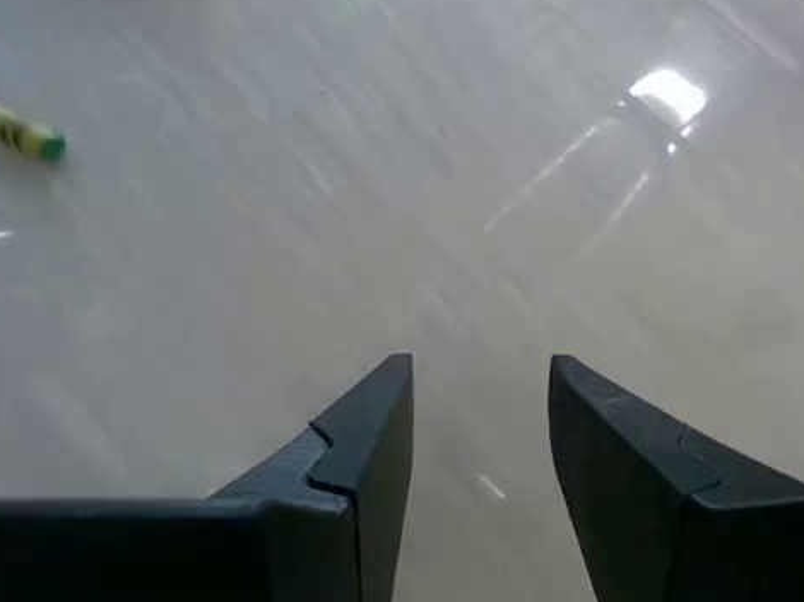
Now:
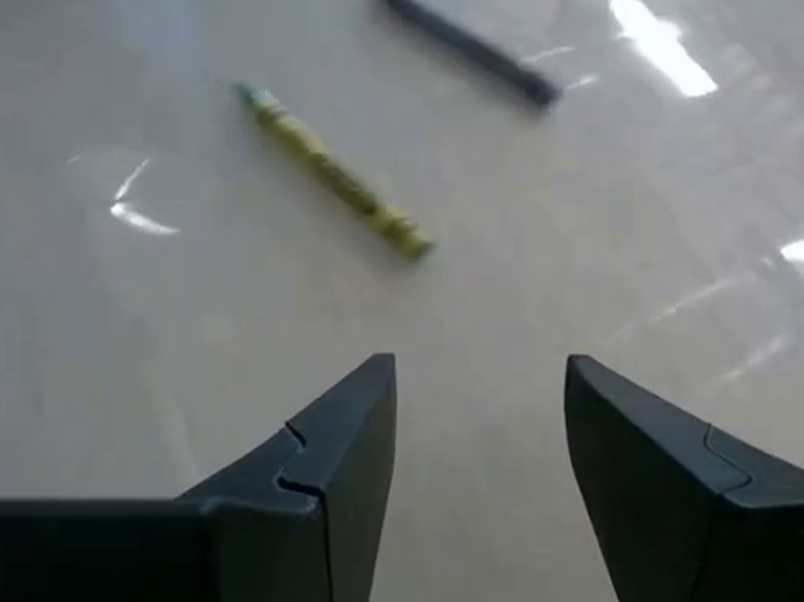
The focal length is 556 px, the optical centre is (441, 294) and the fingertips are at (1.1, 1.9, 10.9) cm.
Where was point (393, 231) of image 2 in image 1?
[7, 134]
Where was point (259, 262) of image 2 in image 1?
out of view
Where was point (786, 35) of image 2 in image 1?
out of view
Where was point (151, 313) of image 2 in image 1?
out of view
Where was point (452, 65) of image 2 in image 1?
out of view
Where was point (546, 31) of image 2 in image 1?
out of view
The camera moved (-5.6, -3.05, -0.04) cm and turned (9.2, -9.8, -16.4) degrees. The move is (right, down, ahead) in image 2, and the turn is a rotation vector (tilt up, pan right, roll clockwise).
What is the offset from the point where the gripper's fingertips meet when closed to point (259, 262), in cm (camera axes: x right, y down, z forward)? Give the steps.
Same point in image 1: out of view, so can't triangulate
Depth ≈ 16.8 cm
Right of the camera = (x - centre x) × depth / focal length = (259 - 441) × 16.8 / 556 = -5.5 cm
Down from the camera = (y - centre y) × depth / focal length = (262 - 294) × 16.8 / 556 = -1.0 cm
From the fingertips = (right, down, depth) - fingertips = (-5.5, -1.0, 16.8) - (1.1, 1.9, 10.9) = (-6.6, -2.9, 5.9) cm
Between the fingers? no
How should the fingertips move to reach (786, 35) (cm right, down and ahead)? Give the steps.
Same point in image 1: out of view, so can't triangulate
Depth ≈ 25.0 cm
Right of the camera ≈ 15.8 cm
Down from the camera ≈ -11.8 cm
From the fingertips = (right, down, depth) - fingertips = (15.8, -11.8, 25.0) - (1.1, 1.9, 10.9) = (14.7, -13.7, 14.1) cm
Between the fingers? no
